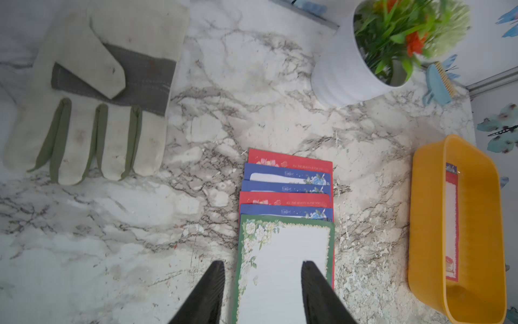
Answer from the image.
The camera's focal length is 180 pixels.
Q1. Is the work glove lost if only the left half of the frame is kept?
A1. no

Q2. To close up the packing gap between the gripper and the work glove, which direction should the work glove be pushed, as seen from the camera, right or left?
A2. right

